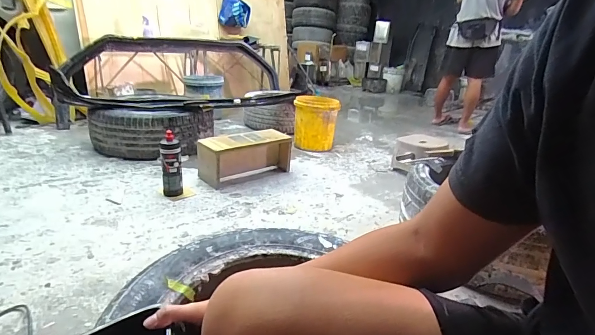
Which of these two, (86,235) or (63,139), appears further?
(63,139)

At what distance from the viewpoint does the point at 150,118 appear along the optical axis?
1818 mm

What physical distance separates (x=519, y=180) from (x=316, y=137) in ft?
6.48

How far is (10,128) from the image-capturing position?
221.9 cm

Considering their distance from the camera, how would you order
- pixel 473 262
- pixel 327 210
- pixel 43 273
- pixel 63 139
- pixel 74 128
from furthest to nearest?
pixel 74 128, pixel 63 139, pixel 327 210, pixel 43 273, pixel 473 262

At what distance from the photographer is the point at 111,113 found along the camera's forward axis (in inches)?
70.58

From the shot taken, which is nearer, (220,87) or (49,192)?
(49,192)

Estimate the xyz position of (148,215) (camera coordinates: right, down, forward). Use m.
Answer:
(-0.569, 0.184, 1.345)

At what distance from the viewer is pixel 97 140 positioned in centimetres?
191.0

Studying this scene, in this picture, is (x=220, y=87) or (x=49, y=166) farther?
(x=220, y=87)

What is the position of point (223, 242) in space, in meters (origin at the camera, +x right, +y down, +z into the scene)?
(-0.168, 0.171, 0.803)

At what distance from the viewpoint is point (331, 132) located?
7.449ft

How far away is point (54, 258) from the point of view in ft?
3.49

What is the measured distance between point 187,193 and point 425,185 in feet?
3.21

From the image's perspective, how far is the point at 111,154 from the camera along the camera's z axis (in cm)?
190.2

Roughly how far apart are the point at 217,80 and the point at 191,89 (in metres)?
0.24

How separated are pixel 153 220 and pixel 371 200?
921 mm

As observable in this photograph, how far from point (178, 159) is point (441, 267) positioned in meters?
1.31

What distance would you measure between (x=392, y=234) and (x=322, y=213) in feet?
3.52

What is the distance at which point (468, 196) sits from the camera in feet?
0.99

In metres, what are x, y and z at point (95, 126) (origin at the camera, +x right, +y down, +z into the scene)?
(-1.053, -0.213, 1.837)

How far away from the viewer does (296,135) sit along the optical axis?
2.20m

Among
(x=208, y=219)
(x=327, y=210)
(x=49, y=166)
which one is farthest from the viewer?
(x=49, y=166)
